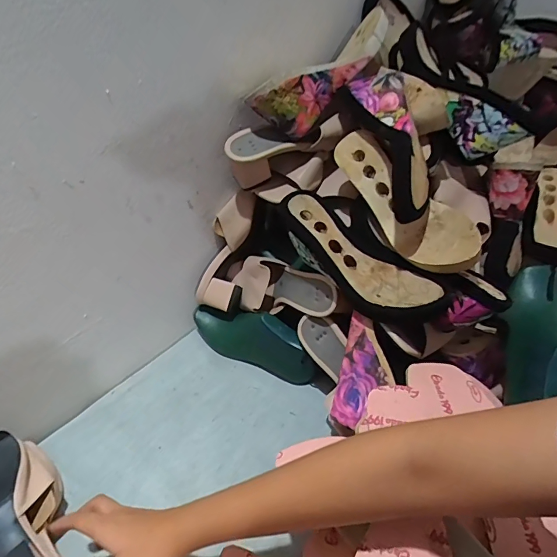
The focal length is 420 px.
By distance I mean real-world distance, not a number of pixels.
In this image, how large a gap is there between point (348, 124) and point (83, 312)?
437 millimetres

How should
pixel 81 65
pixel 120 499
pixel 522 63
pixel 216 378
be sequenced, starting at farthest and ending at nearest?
pixel 522 63 → pixel 216 378 → pixel 120 499 → pixel 81 65

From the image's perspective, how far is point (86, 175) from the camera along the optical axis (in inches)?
18.24

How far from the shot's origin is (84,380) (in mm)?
595

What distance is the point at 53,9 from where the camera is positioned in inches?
14.75

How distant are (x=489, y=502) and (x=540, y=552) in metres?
0.16

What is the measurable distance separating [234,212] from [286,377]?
10.59 inches

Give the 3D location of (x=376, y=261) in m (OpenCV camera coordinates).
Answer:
(0.125, -0.021, 0.531)

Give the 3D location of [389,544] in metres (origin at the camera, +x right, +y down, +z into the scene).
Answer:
(0.098, 0.236, 0.371)

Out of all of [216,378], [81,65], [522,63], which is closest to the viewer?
[81,65]

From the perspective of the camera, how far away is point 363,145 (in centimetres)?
55.0

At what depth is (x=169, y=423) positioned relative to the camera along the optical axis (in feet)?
1.99

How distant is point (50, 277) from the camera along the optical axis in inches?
19.29

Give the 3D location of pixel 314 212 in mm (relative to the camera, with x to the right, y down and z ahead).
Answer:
(47, -86, 546)

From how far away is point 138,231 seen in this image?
1.830ft

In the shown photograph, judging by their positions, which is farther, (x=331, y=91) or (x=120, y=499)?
(x=331, y=91)

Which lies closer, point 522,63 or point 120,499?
point 120,499

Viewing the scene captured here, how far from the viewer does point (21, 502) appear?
0.45 m

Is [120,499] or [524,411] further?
[120,499]

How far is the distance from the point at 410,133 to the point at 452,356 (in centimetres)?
29.8

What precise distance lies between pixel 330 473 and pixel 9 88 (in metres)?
0.44

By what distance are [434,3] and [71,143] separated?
84.4 centimetres

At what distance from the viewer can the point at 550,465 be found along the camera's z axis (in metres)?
0.24
